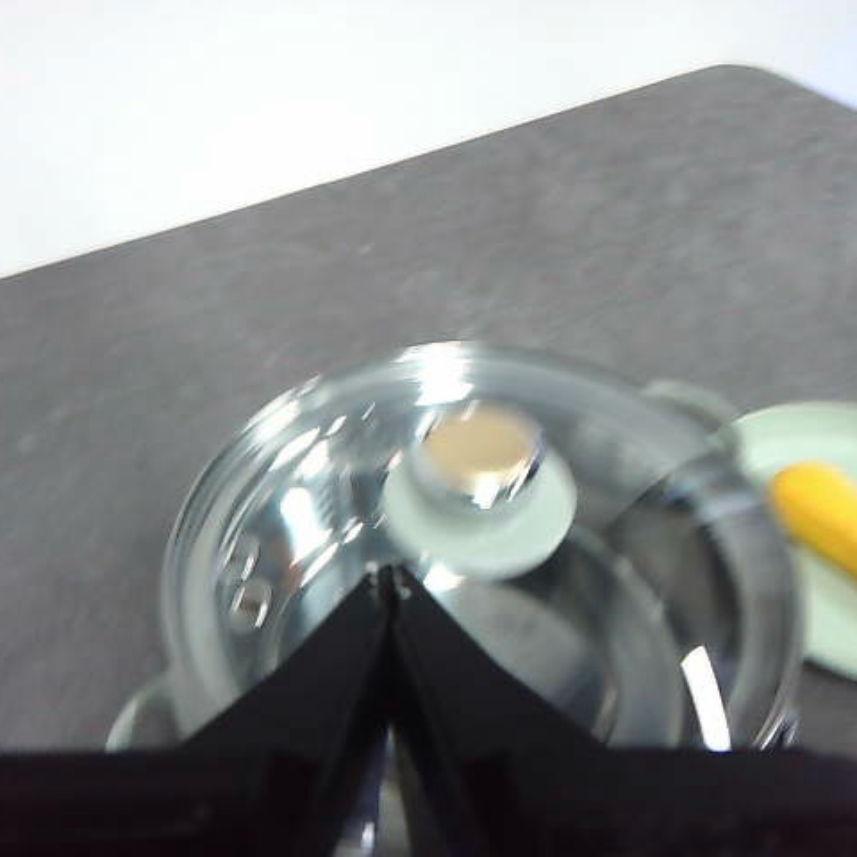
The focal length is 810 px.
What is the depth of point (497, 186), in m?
0.812
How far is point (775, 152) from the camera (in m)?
0.828
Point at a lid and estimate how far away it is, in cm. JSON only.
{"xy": [420, 472], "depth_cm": 28.3}
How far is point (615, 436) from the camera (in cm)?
37.7
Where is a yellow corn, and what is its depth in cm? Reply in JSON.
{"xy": [825, 509], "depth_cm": 46.9}
